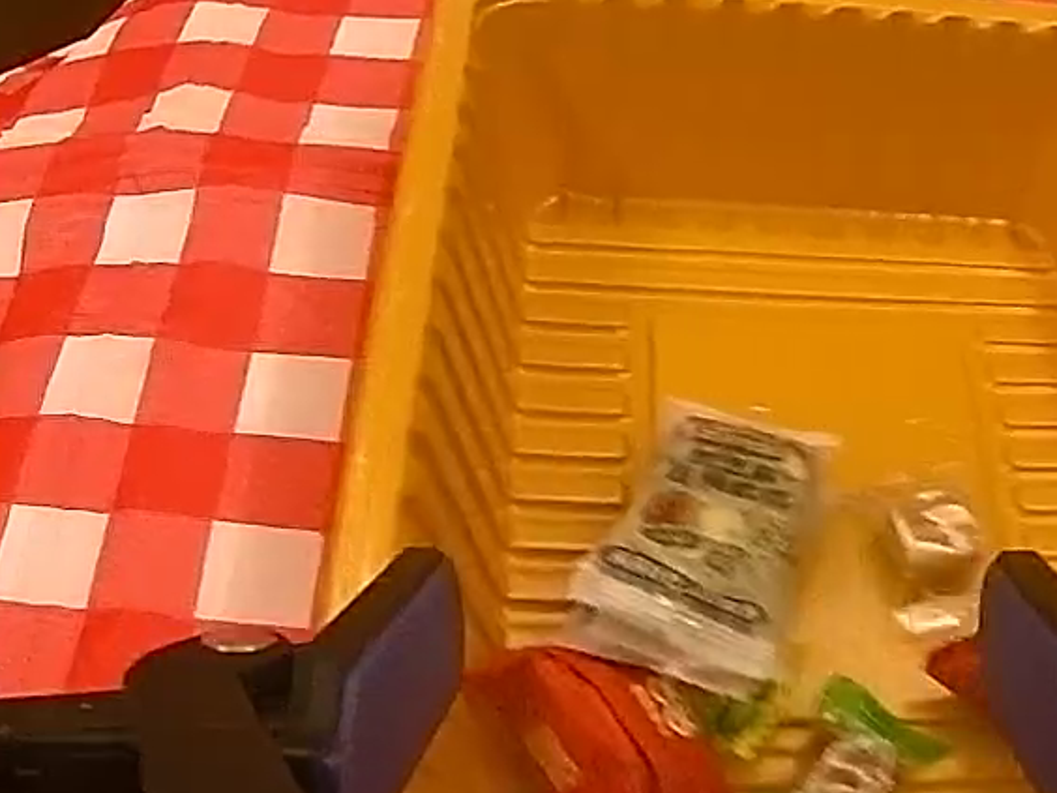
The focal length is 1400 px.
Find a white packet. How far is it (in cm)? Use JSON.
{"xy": [709, 544], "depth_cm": 29.0}
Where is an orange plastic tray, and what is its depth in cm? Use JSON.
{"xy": [803, 0], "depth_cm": 39.7}
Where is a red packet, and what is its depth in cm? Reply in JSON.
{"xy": [625, 760], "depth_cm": 25.9}
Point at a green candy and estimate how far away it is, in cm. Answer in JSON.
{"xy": [849, 760], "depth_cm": 27.8}
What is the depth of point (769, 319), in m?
0.392
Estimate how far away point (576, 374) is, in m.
0.370
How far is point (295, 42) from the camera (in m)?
0.462
